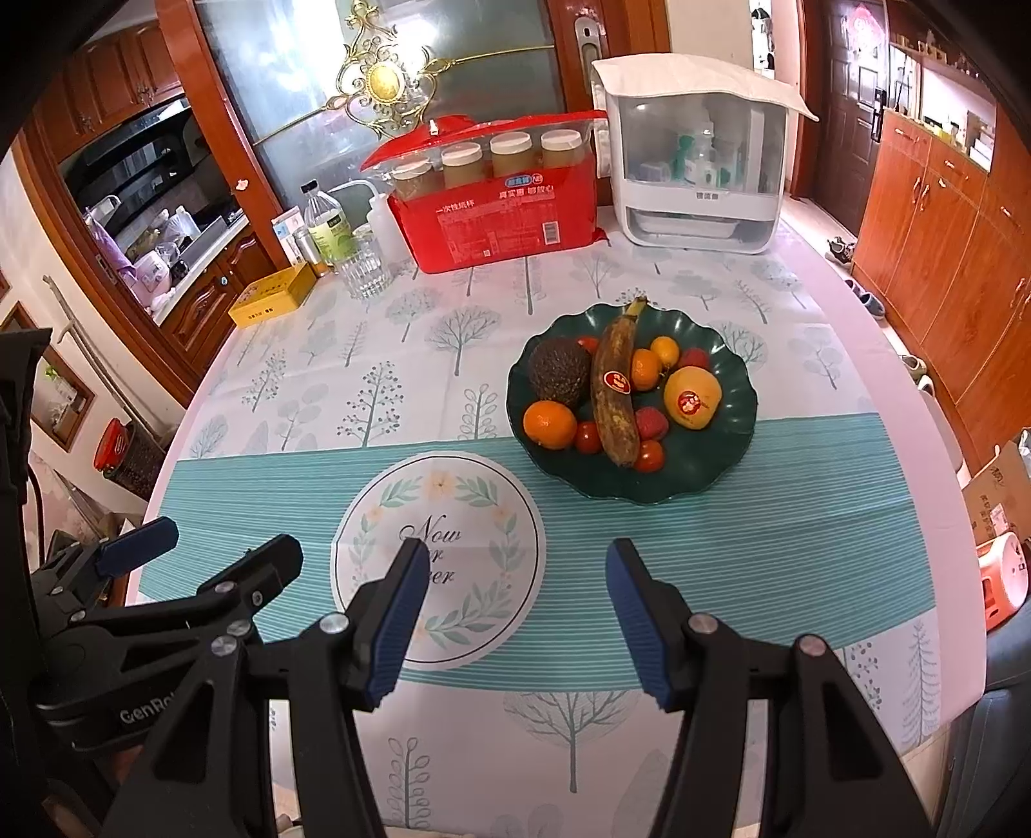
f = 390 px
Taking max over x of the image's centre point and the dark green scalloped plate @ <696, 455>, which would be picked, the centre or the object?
the object
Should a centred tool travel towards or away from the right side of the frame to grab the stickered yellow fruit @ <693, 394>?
towards
